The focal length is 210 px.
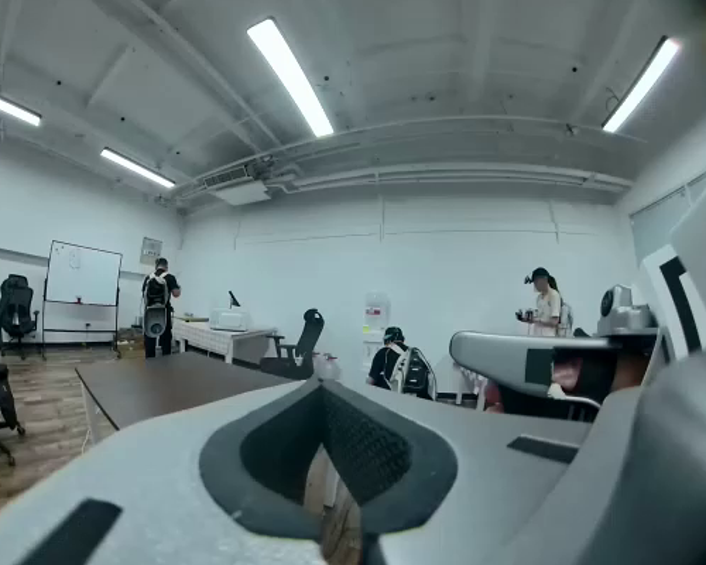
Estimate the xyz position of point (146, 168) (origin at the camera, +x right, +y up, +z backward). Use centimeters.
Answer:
(-266.2, 151.8, -179.6)

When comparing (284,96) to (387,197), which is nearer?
(284,96)

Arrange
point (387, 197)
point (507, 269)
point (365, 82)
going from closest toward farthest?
point (365, 82) → point (507, 269) → point (387, 197)

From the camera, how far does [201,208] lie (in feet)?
11.614

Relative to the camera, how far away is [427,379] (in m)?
1.550

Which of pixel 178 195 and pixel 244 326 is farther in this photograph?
pixel 178 195

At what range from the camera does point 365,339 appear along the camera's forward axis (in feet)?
8.161

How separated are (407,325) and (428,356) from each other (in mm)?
447

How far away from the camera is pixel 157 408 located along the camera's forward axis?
0.515 metres

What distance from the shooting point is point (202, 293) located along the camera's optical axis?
10.853ft

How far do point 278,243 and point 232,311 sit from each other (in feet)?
4.337

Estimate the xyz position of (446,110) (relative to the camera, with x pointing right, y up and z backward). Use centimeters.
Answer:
(130.6, 219.0, -227.0)

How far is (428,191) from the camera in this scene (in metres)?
2.769

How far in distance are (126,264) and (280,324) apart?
3.142m

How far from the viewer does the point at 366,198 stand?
293.4 cm

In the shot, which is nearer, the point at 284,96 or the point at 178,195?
the point at 284,96

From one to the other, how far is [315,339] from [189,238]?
3612 millimetres

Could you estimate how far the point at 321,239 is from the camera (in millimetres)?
2985

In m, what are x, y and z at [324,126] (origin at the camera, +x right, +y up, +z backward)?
(-0.218, 1.417, -1.659)

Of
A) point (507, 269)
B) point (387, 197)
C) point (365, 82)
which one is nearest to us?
point (365, 82)

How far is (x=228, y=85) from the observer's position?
56.46 inches

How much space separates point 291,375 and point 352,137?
2.940 meters

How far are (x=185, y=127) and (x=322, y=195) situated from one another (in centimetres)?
221.8
